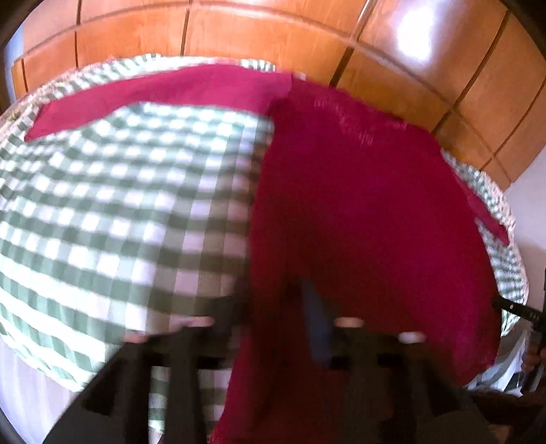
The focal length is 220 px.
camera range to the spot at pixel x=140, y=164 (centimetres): 17.3
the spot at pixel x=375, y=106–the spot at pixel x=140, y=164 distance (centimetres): 60.5
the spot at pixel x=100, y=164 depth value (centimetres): 16.0
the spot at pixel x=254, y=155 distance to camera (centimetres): 21.1
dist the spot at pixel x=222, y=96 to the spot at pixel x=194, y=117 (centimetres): 5.1
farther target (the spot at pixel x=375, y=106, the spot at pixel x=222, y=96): spot at pixel x=375, y=106
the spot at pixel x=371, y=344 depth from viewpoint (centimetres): 6.3
